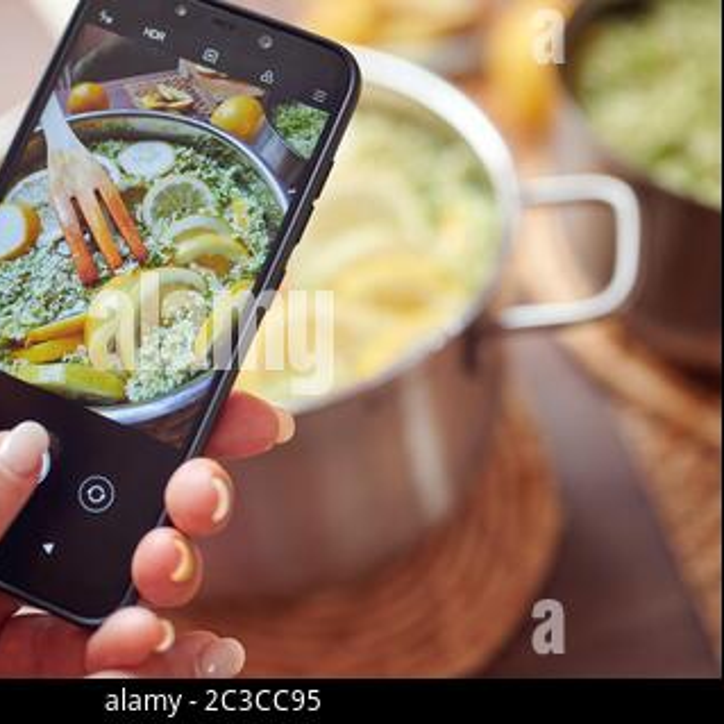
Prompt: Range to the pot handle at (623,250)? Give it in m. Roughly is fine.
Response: 0.85 m

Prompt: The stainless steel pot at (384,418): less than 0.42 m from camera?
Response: no

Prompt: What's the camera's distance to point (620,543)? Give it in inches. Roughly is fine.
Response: 35 in

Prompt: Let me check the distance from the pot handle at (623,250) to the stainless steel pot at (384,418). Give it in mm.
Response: 146 mm

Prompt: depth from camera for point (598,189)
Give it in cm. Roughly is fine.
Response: 86 cm

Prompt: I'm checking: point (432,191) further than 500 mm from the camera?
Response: yes

